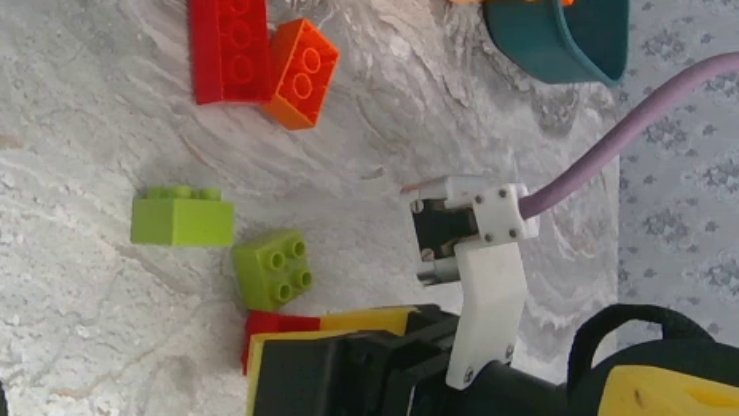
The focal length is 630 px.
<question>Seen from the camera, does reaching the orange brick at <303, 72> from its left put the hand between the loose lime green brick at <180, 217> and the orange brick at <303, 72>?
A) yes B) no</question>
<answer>A</answer>
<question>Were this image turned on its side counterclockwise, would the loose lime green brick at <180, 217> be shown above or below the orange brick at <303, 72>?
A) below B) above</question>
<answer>A</answer>
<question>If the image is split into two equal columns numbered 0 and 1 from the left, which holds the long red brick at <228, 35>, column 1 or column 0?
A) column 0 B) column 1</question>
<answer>A</answer>
